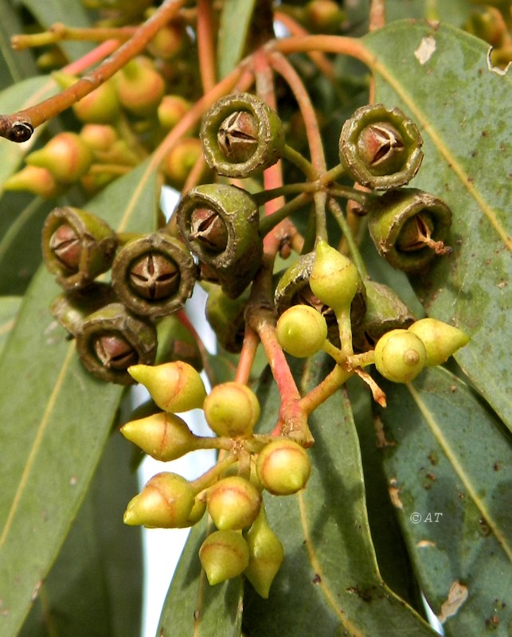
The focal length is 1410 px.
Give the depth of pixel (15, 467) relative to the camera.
Somewhere near 24.0 cm.
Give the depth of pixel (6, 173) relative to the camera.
Somewhere near 26.6 cm.
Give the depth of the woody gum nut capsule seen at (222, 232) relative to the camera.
Somewhere near 19.9 cm.
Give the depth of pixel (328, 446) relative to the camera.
Somewhere near 21.5 cm.
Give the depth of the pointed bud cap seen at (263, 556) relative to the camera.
Somewhere near 18.5 cm.
